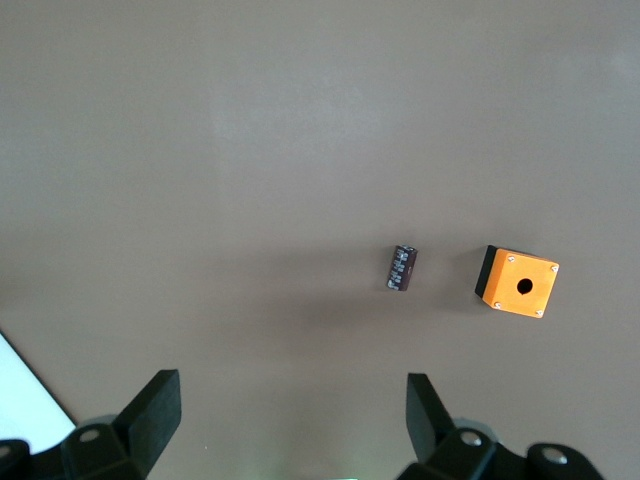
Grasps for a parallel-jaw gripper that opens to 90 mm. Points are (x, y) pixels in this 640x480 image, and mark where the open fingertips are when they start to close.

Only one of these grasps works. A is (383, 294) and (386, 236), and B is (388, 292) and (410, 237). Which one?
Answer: B

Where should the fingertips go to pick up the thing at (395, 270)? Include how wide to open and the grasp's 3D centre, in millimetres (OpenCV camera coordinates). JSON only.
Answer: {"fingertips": [[384, 262], [417, 270]], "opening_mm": 50, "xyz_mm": [115, 36, 566]}

